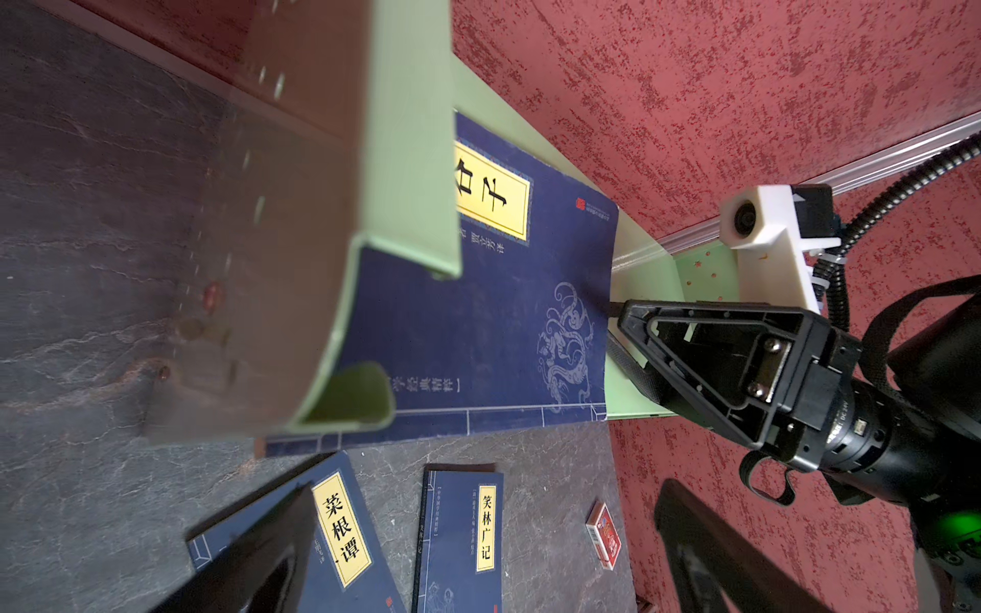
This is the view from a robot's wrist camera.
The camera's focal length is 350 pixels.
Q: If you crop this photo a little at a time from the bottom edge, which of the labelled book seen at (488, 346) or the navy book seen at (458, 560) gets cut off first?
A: The navy book.
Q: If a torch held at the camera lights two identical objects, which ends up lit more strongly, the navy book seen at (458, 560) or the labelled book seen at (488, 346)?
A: The labelled book.
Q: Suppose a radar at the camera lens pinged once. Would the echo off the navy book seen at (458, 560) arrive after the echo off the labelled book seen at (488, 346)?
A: Yes.
